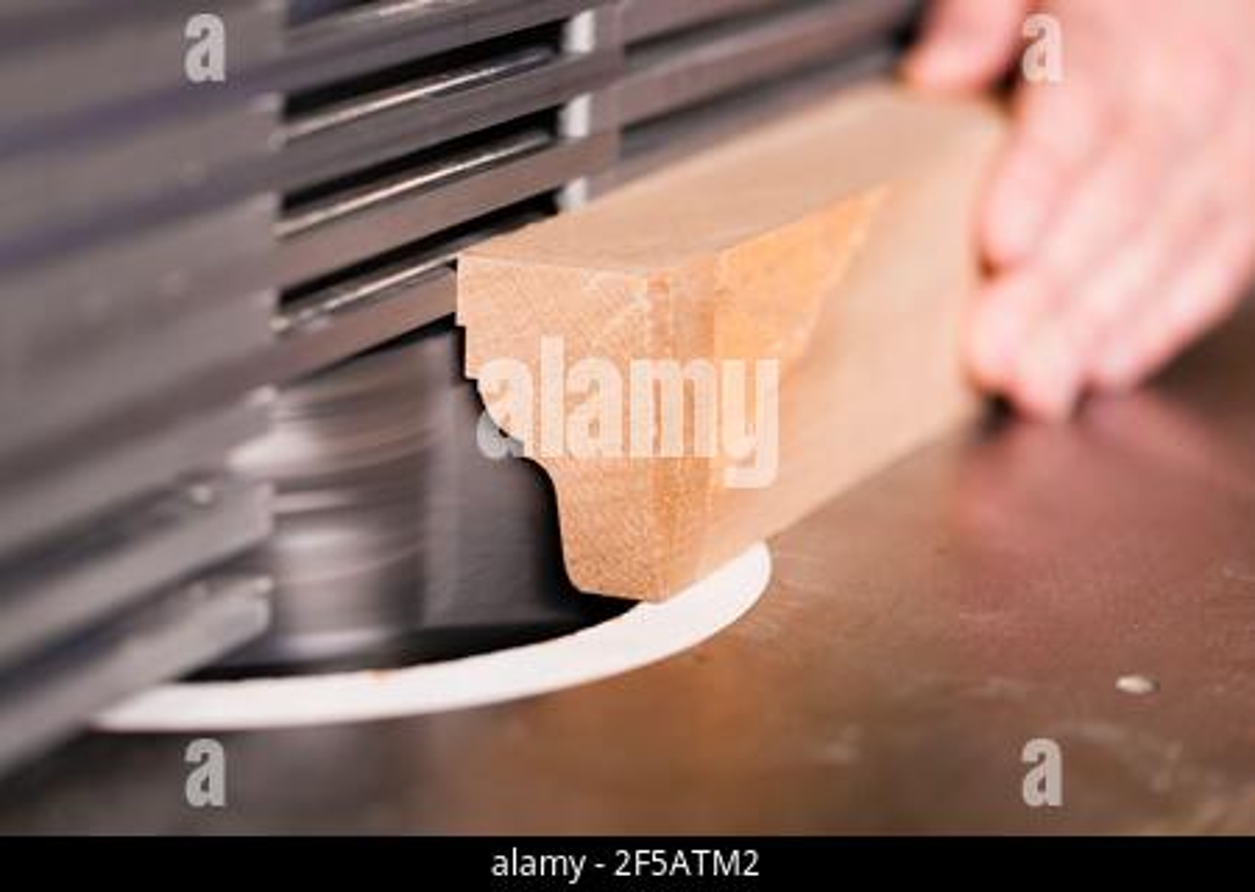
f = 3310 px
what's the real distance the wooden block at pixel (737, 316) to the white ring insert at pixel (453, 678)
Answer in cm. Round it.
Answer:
11 centimeters
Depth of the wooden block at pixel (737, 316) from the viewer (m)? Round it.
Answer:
0.74 meters
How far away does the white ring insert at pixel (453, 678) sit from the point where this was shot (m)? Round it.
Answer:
0.69 meters
